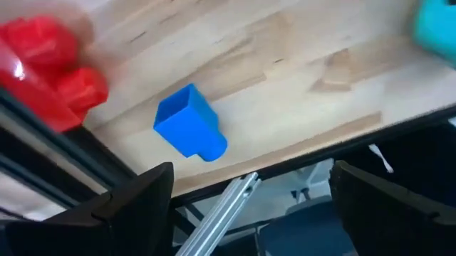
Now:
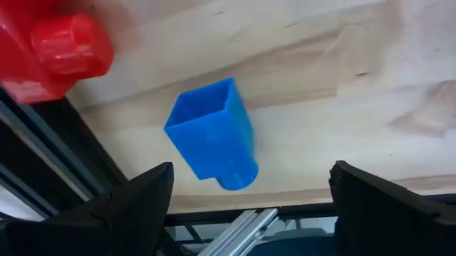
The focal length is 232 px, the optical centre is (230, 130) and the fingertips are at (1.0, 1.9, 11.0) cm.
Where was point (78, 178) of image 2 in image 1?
[98, 176]
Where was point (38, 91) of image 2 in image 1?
[66, 122]
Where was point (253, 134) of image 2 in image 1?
[217, 119]
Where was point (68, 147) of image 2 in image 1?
[90, 157]
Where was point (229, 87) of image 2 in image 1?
[190, 90]
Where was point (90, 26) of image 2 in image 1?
[91, 71]
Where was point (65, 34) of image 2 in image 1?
[76, 81]
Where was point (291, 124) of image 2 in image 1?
[242, 105]
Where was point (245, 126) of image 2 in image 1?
[210, 114]
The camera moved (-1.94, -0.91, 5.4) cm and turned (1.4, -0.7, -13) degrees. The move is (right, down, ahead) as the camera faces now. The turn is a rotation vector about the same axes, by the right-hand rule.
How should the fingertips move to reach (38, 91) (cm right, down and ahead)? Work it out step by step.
Same point in image 1: (66, 122)
Lens distortion: small
Without the rotation = (66, 122) rotated by (-1.4, 0.7, 13) degrees = (76, 92)
Parallax in x = 76 - 38 = 38 px
Pixels from centre = 76 - 230 = -154 px
Depth = (focal length * move right - pixels from centre * move ahead) / parallax = (232 * (-1.94) - (-154) * 5.4) / 38 = (-450.08 - (-831.6)) / 38 = 381.52 / 38 = 10.0 cm
Right of the camera = (x - centre x) * depth / focal length = (38 - 230) * 10.0 / 232 = -8.3 cm
Down from the camera = (y - centre y) * depth / focal length = (91 - 130) * 10.0 / 232 = -1.7 cm
From the fingertips = (right, down, depth) - fingertips = (-8.3, -1.7, 10.0) - (1.0, 1.9, 11.0) = (-9.3, -3.6, -1.0) cm
Between the fingers? no
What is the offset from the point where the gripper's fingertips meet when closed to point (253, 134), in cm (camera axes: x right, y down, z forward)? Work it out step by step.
Same point in image 1: (217, 119)
Lens distortion: small
Without the rotation = (217, 119) rotated by (-1.4, 0.7, 13) degrees = (222, 122)
Parallax in x = 222 - 253 = -31 px
Pixels from centre = 222 - 230 = -8 px
Depth = (focal length * move right - pixels from centre * move ahead) / parallax = (232 * (-1.94) - (-8) * 5.4) / (-31) = (-450.08 - (-43.2)) / (-31) = -406.88 / (-31) = 13.1 cm
Right of the camera = (x - centre x) * depth / focal length = (253 - 230) * 13.1 / 232 = 1.3 cm
Down from the camera = (y - centre y) * depth / focal length = (134 - 130) * 13.1 / 232 = 0.2 cm
From the fingertips = (right, down, depth) - fingertips = (1.3, 0.2, 13.1) - (1.0, 1.9, 11.0) = (0.3, -1.7, 2.1) cm
Between the fingers? no
